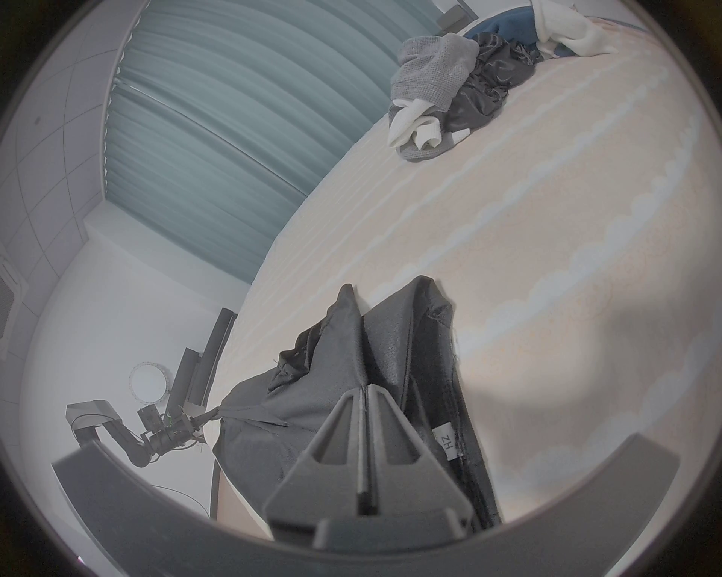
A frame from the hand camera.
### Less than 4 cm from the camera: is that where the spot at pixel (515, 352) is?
No.

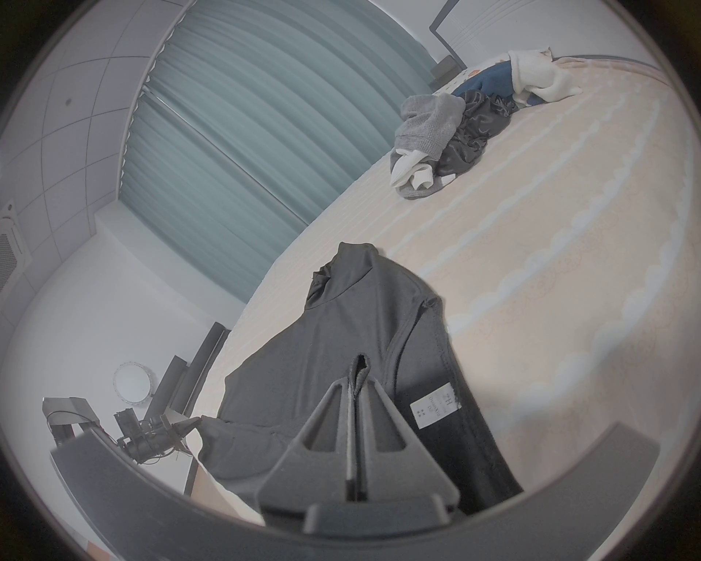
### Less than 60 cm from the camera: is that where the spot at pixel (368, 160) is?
No.

